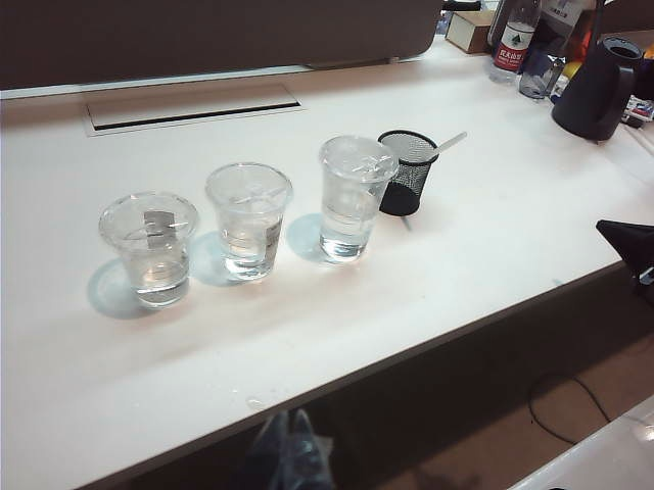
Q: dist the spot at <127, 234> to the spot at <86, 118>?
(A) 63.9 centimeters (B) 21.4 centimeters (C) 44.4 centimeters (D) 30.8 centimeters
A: (C)
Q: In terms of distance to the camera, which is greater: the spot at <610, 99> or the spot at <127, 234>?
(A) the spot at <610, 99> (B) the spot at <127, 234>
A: (A)
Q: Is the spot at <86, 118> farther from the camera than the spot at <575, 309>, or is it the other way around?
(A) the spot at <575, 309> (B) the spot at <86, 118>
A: (A)
